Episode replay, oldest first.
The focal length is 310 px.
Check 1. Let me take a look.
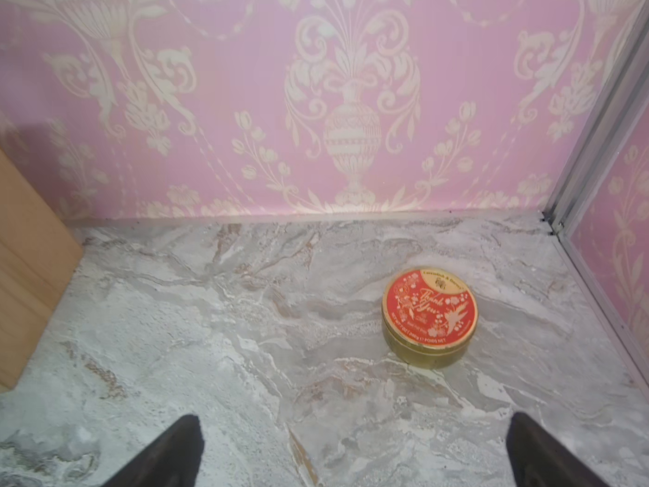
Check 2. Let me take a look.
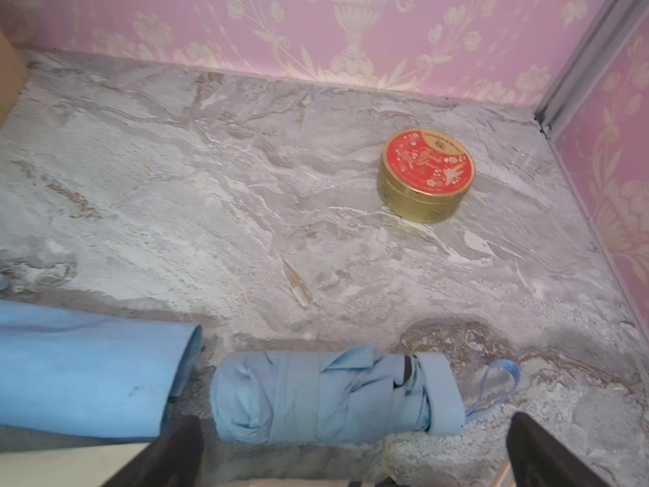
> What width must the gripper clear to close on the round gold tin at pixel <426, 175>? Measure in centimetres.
9.1 cm.
